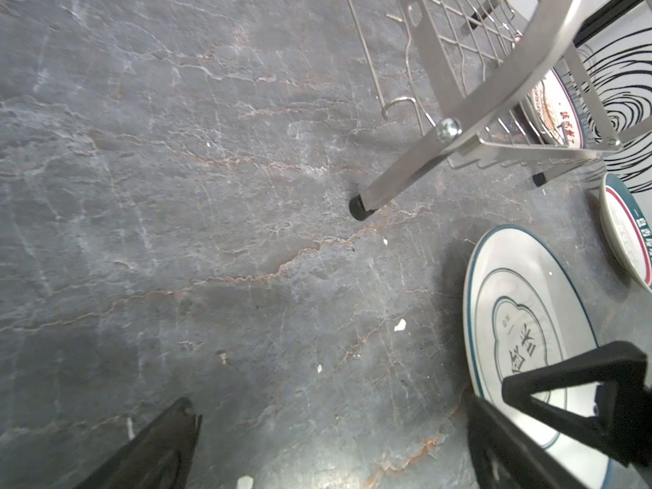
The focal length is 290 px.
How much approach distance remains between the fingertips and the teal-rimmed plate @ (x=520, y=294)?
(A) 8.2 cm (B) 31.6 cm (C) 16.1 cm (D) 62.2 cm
C
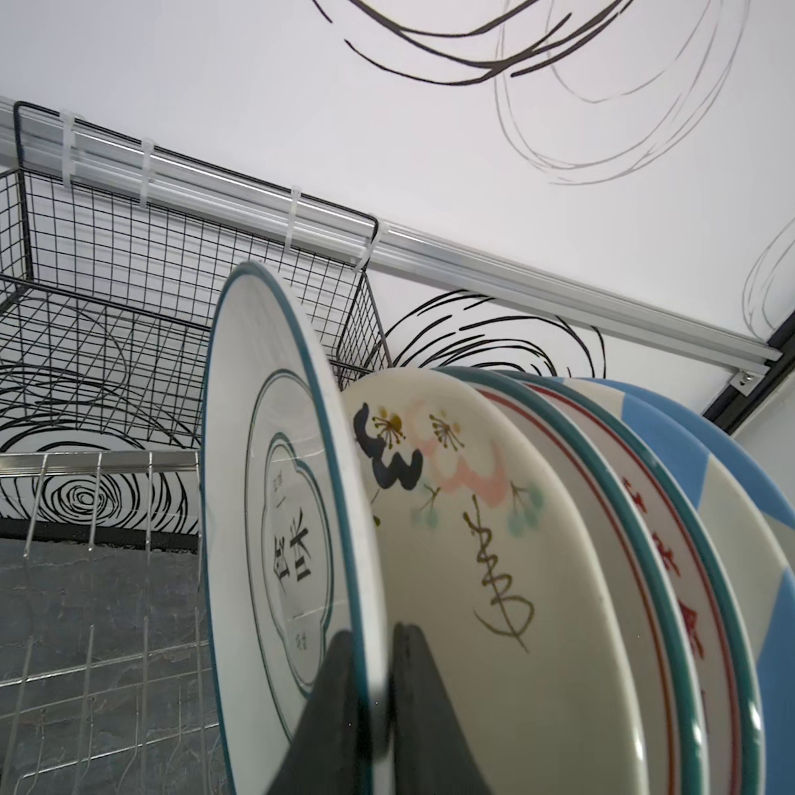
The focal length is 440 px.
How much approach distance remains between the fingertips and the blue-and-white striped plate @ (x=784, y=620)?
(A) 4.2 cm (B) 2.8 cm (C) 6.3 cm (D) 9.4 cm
B
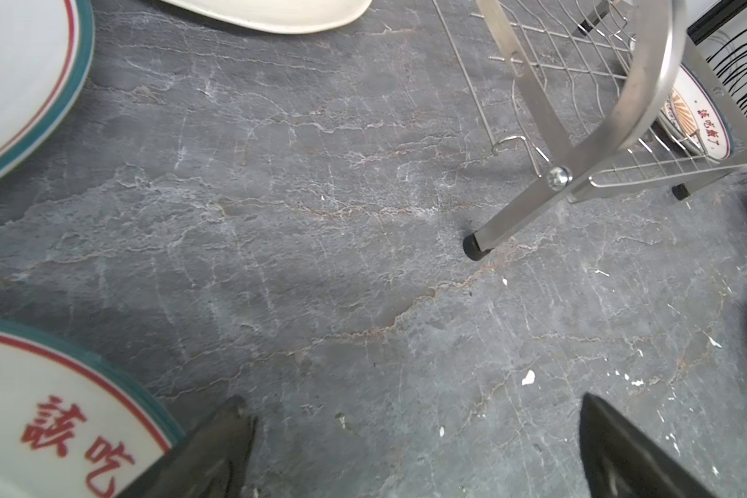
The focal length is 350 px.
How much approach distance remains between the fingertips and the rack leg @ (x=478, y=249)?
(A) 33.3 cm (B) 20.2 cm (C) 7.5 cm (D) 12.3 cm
D
